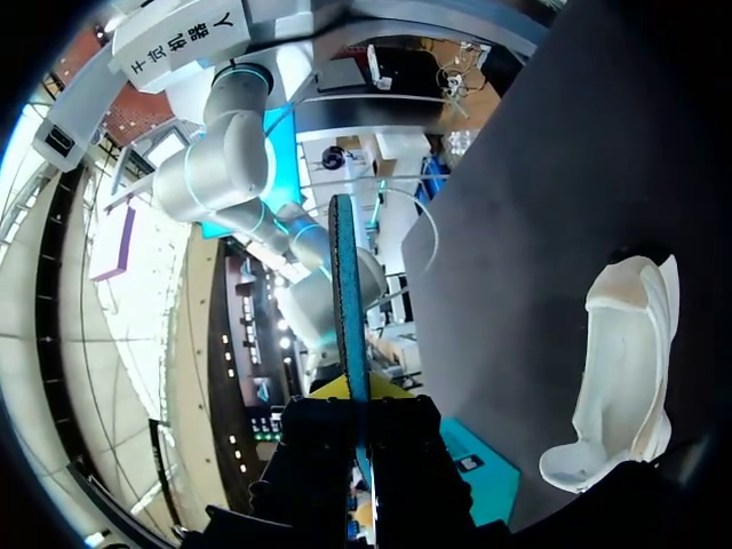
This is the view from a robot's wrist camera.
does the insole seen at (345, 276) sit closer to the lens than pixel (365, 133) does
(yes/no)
Yes

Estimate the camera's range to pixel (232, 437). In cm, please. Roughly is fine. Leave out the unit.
449

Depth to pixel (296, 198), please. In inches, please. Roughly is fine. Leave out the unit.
50

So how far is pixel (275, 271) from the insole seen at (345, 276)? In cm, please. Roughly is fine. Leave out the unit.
624

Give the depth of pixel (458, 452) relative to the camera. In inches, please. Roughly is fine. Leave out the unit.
17

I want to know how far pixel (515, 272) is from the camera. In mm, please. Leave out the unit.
338

